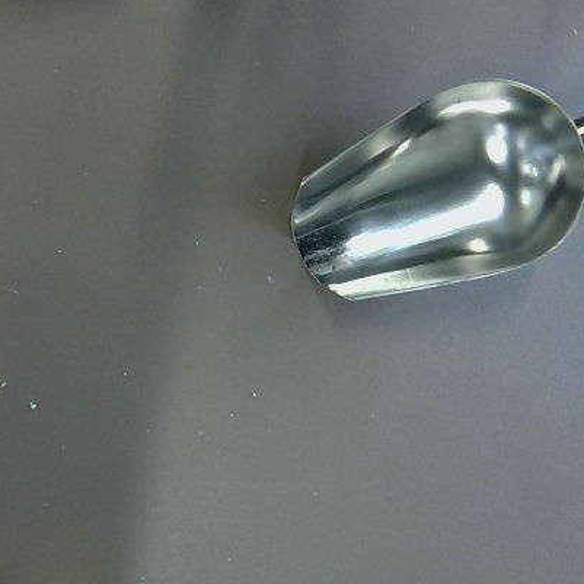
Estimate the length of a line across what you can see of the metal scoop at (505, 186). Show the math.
True size ≈ 9.2 cm
Edges: (485, 82), (521, 263)
Size in the image = √((521 - 485)² + (263 - 82)²) = 185 px
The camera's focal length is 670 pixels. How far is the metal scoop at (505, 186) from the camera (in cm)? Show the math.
Distance = focal length × true size / size in the image = 670 × 9.2 / 185 = 33.3 cm
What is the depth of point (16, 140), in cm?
36.8
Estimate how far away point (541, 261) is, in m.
0.371
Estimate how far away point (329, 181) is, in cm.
35.1
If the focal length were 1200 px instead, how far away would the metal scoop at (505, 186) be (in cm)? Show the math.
Distance = focal length × true size / size in the image = 1200 × 9.2 / 185 = 59.7 cm
